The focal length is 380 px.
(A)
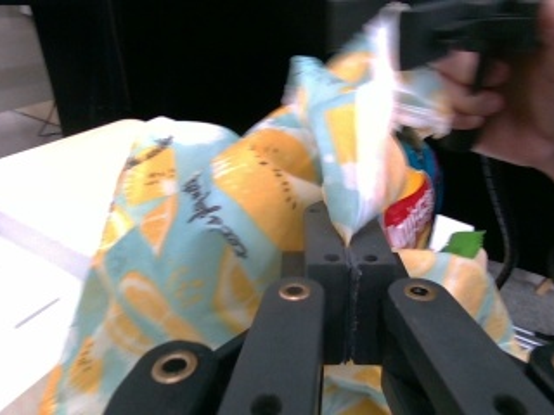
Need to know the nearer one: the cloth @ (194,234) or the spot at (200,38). cloth @ (194,234)
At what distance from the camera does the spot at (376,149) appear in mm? 97
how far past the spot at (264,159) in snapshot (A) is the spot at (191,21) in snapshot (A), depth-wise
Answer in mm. 1236
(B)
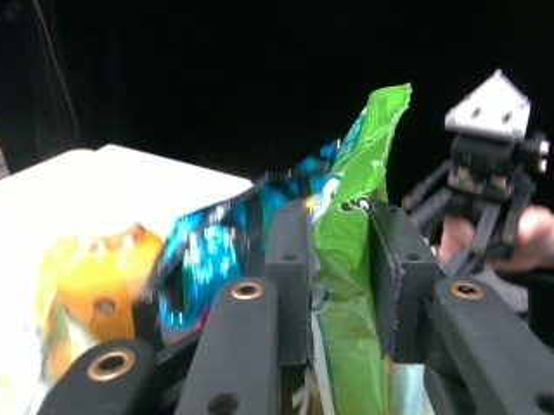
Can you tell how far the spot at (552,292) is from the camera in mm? 366
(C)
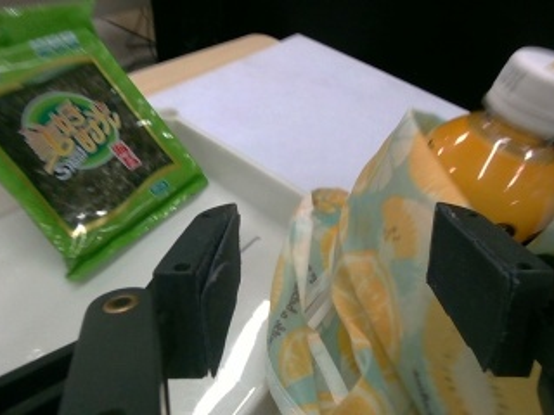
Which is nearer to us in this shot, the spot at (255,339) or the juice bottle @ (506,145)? juice bottle @ (506,145)
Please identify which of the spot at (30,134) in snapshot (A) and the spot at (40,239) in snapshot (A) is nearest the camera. spot at (40,239) in snapshot (A)
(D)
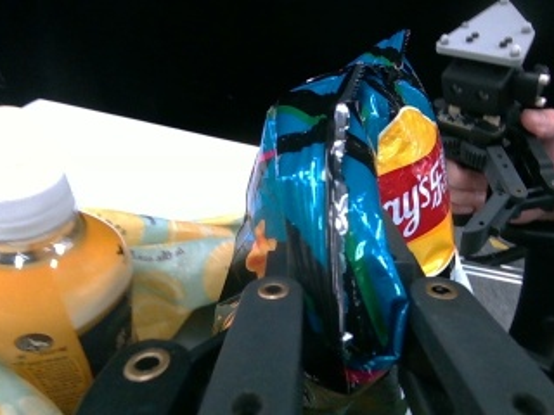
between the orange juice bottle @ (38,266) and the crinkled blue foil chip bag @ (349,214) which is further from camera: orange juice bottle
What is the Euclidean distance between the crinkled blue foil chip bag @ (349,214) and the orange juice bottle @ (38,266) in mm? 111
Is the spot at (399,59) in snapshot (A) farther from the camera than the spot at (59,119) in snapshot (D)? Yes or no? no
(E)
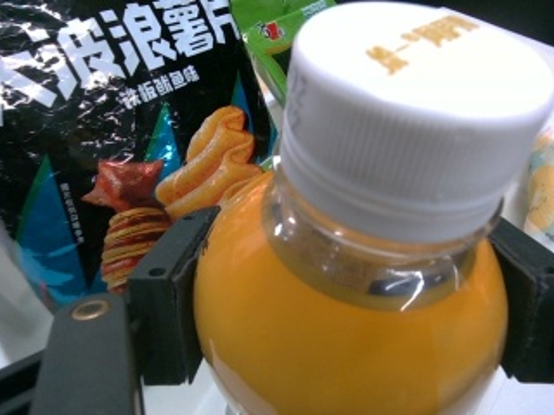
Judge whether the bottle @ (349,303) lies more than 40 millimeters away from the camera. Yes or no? yes
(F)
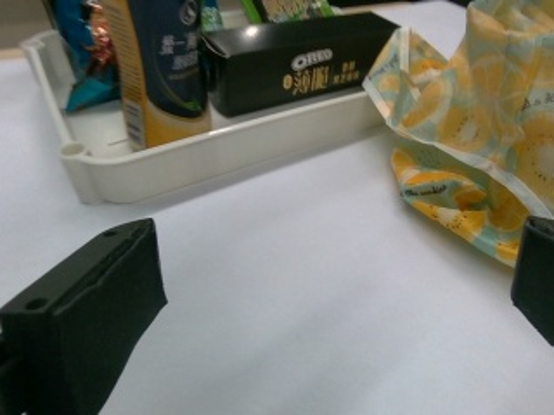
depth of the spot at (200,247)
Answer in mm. 223
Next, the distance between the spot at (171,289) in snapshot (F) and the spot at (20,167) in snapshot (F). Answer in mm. 154
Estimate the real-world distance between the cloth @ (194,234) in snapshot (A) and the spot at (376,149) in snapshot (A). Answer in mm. 57
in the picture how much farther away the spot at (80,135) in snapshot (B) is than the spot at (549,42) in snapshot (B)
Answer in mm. 500
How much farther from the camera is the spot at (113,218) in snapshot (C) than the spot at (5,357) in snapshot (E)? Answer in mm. 89
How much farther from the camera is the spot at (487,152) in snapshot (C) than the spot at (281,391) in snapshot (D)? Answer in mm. 79
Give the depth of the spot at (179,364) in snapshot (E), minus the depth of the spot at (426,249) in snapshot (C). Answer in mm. -27
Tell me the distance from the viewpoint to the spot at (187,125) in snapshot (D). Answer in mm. 1358
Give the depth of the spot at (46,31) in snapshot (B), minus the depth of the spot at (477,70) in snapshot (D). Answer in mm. 969
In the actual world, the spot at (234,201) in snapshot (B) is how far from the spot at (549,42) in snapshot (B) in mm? 1202
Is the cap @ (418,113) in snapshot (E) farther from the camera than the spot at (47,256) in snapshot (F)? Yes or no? no
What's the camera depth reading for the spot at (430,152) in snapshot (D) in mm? 115
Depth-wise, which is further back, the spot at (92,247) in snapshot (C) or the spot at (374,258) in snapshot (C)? spot at (92,247) in snapshot (C)
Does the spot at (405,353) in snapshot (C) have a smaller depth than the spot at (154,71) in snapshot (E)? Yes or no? yes
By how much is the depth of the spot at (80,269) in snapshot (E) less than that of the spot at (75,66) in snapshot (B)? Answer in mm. 1200
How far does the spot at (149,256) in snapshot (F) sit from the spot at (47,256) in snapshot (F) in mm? 161
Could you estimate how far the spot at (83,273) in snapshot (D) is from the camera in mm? 142
